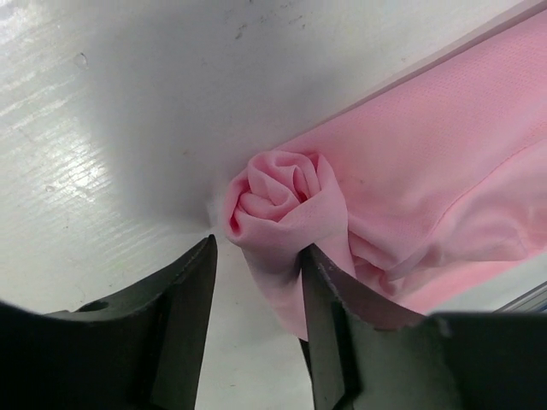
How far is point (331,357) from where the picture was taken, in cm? Its depth is about 7.7cm.
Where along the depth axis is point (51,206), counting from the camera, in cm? Roughly 12.5cm from the viewpoint.
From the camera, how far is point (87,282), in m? Point (87,282) sits about 0.153m away.
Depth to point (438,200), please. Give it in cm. It's 18.2cm away.
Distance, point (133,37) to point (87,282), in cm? About 10.9cm apart.
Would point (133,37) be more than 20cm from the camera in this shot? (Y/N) N
